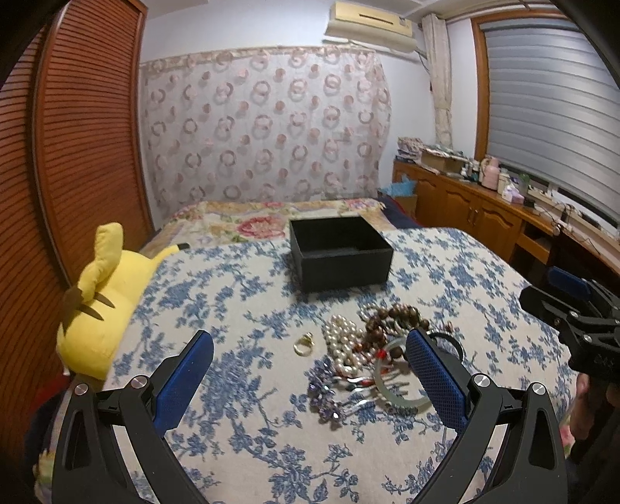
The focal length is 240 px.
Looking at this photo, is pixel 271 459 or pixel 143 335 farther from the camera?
pixel 143 335

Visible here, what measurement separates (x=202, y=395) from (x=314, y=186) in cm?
218.4

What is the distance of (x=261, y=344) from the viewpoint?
24.6 centimetres

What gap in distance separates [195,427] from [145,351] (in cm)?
12.1

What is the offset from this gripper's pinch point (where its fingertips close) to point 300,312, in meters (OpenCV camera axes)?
(-0.011, 0.025, 0.159)

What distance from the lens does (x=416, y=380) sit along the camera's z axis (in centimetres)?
20.1

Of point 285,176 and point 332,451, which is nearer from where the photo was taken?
point 332,451

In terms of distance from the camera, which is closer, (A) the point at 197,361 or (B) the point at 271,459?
(A) the point at 197,361

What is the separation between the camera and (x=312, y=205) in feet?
4.812

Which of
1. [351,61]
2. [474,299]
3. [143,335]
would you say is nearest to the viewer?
[143,335]

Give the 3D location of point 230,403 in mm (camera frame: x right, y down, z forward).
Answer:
(-72, 127, 182)

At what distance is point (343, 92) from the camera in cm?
174.4

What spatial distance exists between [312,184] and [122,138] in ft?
5.570

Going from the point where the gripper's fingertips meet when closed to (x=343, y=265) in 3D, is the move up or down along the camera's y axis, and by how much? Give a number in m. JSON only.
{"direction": "up", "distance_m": 0.033}

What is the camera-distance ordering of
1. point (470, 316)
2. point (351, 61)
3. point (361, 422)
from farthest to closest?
1. point (351, 61)
2. point (470, 316)
3. point (361, 422)

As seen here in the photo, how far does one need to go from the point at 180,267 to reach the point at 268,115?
1912 mm

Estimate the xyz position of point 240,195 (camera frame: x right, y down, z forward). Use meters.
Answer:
(-0.640, -0.636, 2.090)

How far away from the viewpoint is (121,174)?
2.644 ft

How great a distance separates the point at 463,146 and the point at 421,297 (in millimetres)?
2139

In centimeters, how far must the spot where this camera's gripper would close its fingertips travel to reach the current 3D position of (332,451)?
11.8

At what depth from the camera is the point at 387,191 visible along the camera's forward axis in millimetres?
1994

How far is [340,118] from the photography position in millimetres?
1870

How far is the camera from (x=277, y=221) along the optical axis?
4.179 feet

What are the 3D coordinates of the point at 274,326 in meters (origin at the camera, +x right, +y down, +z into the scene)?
(-0.041, 0.073, 0.269)

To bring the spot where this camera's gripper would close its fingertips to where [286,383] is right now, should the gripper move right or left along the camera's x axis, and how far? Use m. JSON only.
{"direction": "left", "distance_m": 0.022}

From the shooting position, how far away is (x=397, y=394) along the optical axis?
0.190m

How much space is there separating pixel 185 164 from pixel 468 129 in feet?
8.446
